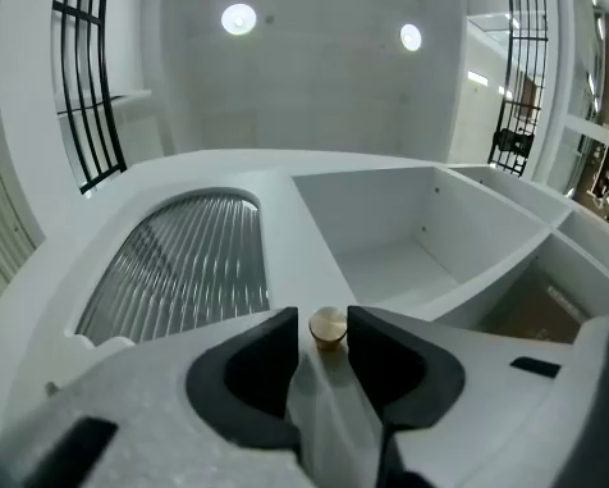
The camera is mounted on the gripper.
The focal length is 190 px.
less depth (the point at <362, 97> vs the point at <310, 356>) = the point at <310, 356>
true distance the point at <357, 40> to the point at <362, 97> = 4.6 ft
the point at <239, 163> camera range = 4.3 ft
distance the point at <310, 356> to the point at <374, 53> = 18.2 ft
